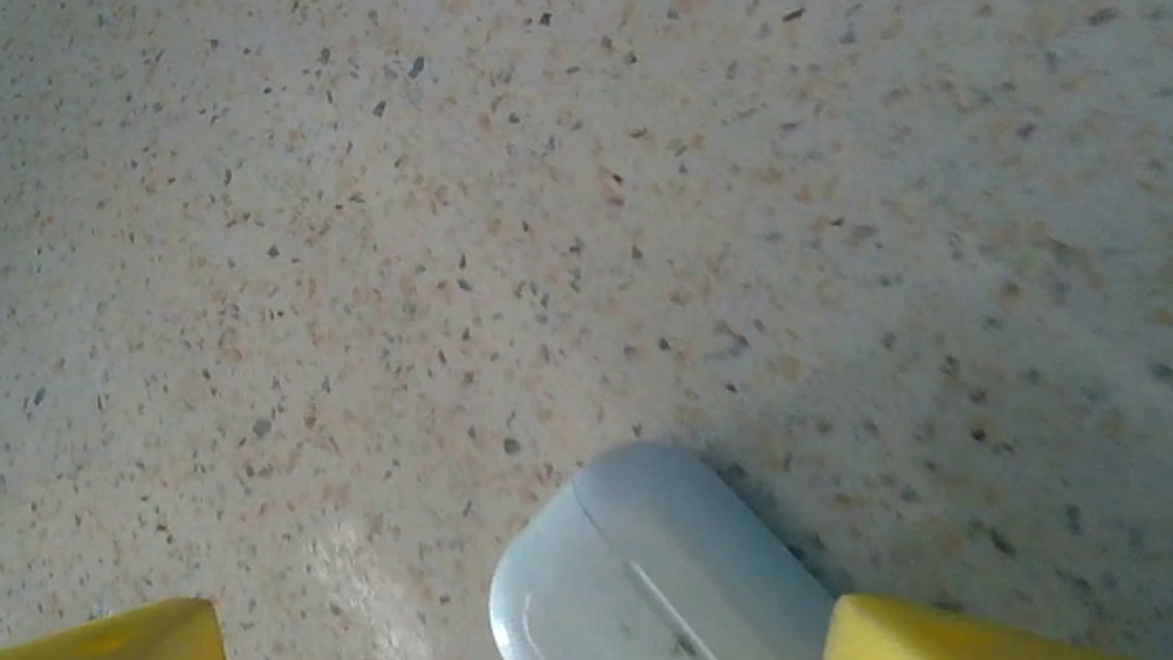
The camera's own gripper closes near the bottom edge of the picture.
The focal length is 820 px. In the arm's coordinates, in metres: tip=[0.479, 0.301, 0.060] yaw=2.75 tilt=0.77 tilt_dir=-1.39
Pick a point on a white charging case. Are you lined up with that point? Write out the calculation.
White charging case: at (677, 650)
Where the gripper would land if lowered straight down: (605, 604)
Error right in the picture ≈ 0.010 m
Error up in the picture ≈ -0.006 m
Picture right, in the arm's axes = (cos(yaw), sin(yaw)) = (cos(2.75), sin(2.75)) = (-0.924, 0.382)
Picture up, in the arm's axes = (-sin(yaw), cos(yaw)) = (-0.382, -0.924)
Move = error right · picture right + error up · picture up = 0.010 · (-0.924, 0.382) + (-0.006) · (-0.382, -0.924) = (-0.007, 0.009) m
Goal = tip + move = (0.479, 0.301) + (-0.007, 0.009) = (0.472, 0.310) m
Distance to move = √((-0.007)² + 0.009²) = 0.011 m
Lined up (within 0.02 m)? 0.011 < 0.02, so yes
